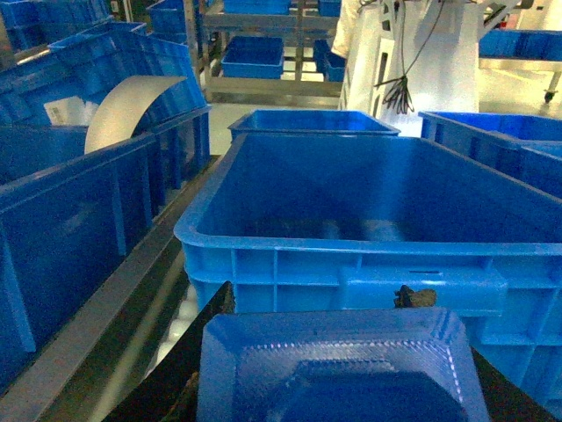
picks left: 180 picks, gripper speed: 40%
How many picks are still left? 180 picks
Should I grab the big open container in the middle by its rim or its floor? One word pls Rim
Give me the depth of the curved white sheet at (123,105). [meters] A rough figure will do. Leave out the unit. 0.56
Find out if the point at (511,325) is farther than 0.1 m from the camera yes
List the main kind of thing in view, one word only Containers
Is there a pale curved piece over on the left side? Yes, there's a pale curved piece on the left.
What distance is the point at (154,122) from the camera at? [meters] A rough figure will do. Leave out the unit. 0.65
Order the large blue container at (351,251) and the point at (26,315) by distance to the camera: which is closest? large blue container at (351,251)
